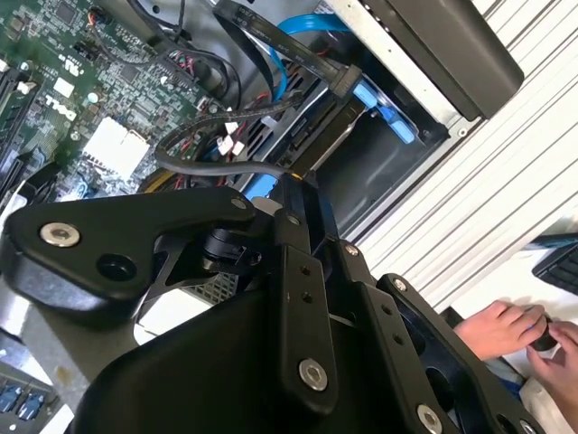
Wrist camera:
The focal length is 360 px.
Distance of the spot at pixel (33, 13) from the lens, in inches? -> Approximately 11.1 inches.
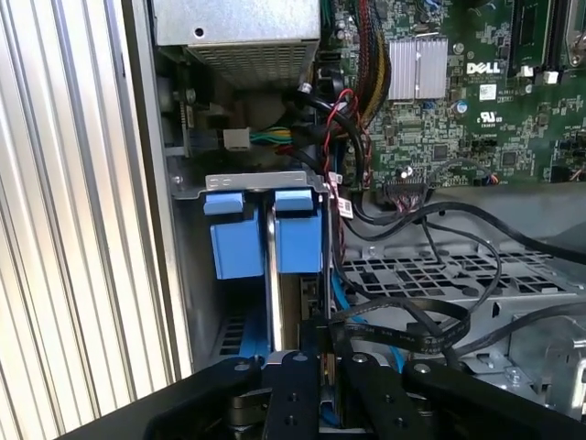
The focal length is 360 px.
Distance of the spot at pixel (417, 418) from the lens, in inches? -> Approximately 2.9 inches.
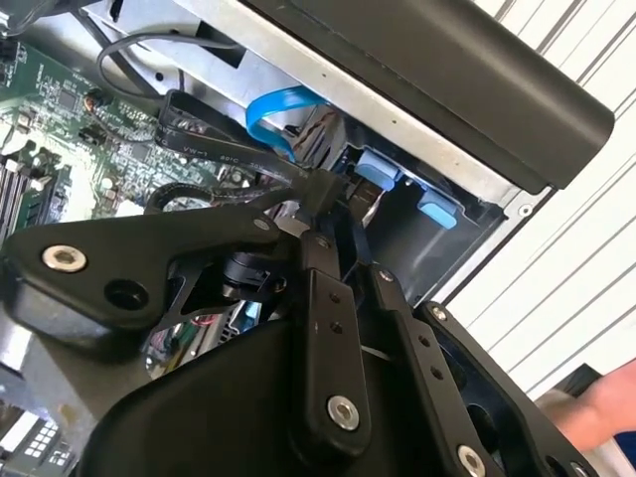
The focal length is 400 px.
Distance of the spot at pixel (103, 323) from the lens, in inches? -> Approximately 2.5 inches.
